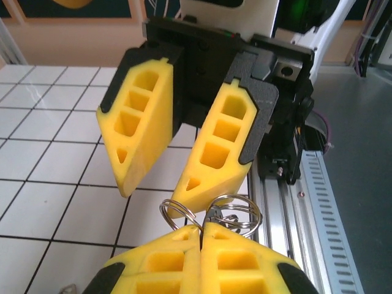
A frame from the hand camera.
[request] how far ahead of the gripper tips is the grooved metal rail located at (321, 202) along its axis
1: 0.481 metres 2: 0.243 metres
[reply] 2
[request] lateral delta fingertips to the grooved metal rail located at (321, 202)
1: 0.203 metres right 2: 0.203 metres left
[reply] 1
